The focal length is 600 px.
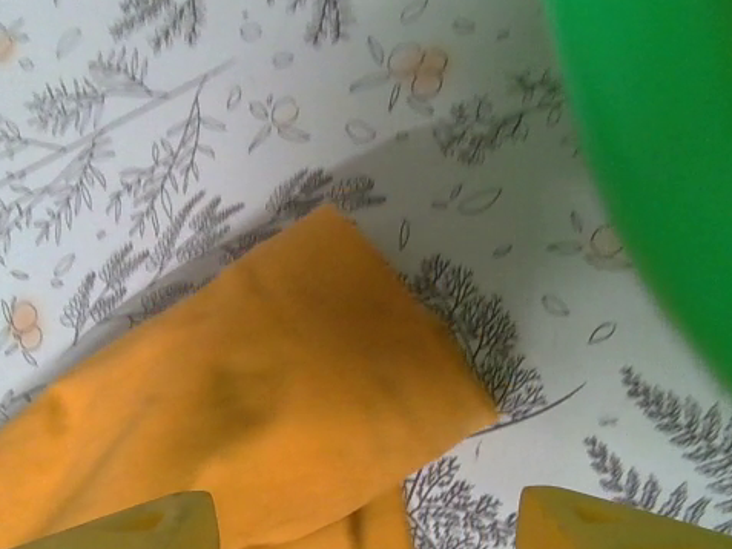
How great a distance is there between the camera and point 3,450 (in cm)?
17.6

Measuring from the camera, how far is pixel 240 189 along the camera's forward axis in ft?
0.569

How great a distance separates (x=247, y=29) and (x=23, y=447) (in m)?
0.141

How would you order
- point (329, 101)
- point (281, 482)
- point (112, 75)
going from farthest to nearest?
point (112, 75) > point (329, 101) > point (281, 482)

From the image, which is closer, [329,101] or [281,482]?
[281,482]

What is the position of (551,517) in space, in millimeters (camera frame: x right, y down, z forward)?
(24, 32, 78)

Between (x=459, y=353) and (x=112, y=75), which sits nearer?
(x=459, y=353)

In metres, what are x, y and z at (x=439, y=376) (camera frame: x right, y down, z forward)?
(0.018, 0.025, 0.146)

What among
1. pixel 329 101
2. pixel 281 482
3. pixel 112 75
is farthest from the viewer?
pixel 112 75

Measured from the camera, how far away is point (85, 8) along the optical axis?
0.201 m

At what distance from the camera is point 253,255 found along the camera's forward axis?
0.163 meters

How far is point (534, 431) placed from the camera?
0.141 m

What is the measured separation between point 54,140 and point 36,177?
0.014 meters

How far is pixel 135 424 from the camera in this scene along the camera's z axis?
0.161 m

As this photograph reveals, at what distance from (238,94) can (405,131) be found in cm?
5.4

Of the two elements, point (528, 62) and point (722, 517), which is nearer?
point (722, 517)

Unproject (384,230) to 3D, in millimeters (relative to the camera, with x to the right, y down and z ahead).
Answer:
(5, -11, 159)

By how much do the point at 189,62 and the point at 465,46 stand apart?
0.279 ft

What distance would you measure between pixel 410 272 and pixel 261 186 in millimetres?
51

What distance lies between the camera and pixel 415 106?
161 mm

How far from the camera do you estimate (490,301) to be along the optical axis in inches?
5.84

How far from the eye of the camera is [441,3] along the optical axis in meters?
0.163

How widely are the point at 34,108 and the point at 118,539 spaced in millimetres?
176
